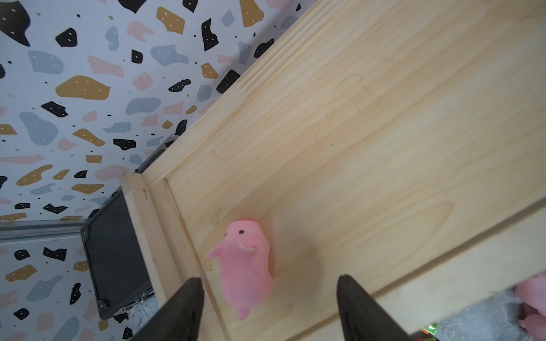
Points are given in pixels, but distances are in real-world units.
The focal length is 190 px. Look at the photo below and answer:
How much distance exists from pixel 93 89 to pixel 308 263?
393mm

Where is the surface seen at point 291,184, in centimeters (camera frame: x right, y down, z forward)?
(1.4, 0.5, 13.0)

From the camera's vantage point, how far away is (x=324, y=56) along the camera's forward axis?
135 millimetres

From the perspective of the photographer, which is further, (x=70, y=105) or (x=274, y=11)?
(x=274, y=11)

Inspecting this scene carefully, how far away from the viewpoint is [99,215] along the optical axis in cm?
43.3

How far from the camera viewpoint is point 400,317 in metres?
0.098

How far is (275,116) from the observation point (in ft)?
0.467

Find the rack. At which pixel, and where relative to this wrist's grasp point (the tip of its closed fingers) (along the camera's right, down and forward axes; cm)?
(384, 147), offset (6.8, -6.7, 1.8)

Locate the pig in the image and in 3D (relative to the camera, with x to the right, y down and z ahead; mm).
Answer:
[246,262], at (-13, 46, 111)

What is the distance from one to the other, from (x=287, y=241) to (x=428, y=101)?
113 mm

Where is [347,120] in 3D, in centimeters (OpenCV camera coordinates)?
(5.0, -3.4, 12.4)

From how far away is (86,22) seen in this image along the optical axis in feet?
0.792

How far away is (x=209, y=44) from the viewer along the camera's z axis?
340 millimetres

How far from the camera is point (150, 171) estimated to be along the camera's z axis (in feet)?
0.581

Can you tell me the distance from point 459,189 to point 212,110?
0.556 ft

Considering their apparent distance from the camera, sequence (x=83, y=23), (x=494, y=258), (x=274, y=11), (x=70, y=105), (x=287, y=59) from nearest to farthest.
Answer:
(x=494, y=258) < (x=287, y=59) < (x=83, y=23) < (x=70, y=105) < (x=274, y=11)

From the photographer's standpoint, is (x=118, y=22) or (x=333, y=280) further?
(x=118, y=22)

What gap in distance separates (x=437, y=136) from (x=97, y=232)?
59.2 centimetres

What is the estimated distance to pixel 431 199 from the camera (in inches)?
4.03
